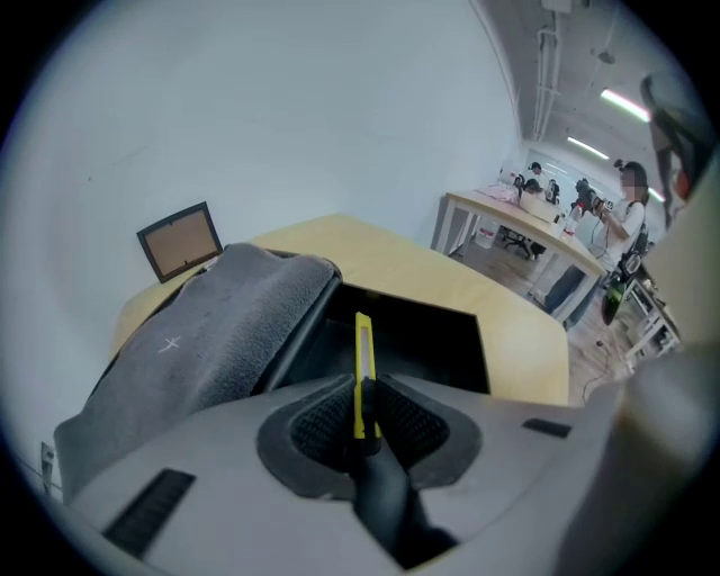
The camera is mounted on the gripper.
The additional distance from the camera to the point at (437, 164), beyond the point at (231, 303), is 60.0 centimeters.
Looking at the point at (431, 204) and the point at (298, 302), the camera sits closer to the point at (298, 302).
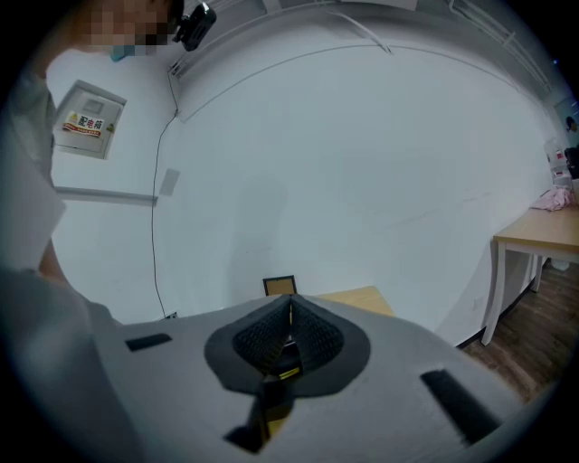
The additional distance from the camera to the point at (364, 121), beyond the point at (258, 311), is 39.3 centimeters.
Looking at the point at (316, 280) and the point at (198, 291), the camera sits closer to the point at (316, 280).
